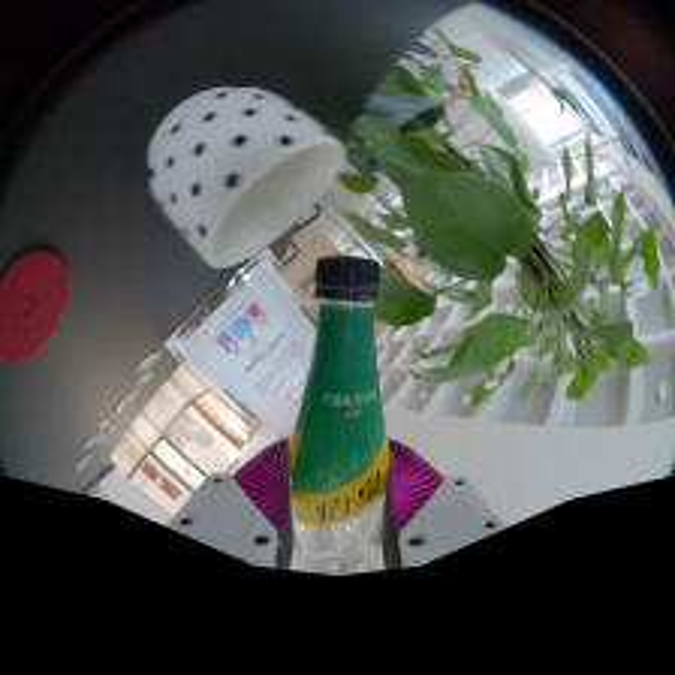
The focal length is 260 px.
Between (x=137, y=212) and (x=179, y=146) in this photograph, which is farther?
(x=137, y=212)

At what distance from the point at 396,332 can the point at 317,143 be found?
7.83 meters

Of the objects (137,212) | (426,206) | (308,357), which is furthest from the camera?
(308,357)

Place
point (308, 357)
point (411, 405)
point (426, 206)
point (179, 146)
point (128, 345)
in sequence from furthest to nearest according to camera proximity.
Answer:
point (411, 405) > point (308, 357) > point (426, 206) > point (128, 345) > point (179, 146)

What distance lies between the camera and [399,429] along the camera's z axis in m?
3.75

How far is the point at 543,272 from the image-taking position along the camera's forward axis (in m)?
0.52

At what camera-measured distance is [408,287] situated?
59.9 cm

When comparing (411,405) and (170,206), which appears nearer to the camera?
(170,206)

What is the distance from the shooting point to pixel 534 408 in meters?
2.44

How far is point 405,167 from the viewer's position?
35.1 cm

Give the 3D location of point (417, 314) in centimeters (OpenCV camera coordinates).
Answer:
(19.5, -5.4, 62.8)

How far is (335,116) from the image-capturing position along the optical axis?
0.622ft

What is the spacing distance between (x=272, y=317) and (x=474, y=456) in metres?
2.88

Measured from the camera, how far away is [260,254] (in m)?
0.43

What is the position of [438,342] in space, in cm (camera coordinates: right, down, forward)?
(224.2, 11.8, 559.3)

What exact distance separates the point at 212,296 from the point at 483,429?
123.59 inches

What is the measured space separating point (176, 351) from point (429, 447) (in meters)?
3.34

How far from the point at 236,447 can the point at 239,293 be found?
25.412 ft

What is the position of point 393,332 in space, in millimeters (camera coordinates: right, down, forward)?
(1670, -114, 7846)

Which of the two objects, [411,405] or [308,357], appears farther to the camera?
[411,405]

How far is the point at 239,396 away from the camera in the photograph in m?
0.46

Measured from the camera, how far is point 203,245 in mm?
96

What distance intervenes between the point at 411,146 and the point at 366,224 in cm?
26.2
